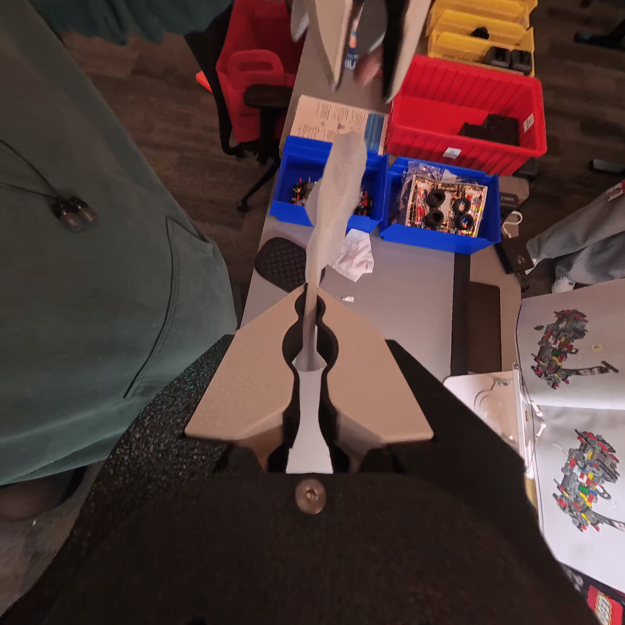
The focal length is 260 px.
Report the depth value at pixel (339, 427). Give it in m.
0.071 m
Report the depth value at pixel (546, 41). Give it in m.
2.128 m
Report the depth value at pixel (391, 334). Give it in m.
0.697 m
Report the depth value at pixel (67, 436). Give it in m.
0.248 m
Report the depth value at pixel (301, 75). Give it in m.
0.844 m
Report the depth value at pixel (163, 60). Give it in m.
1.818 m
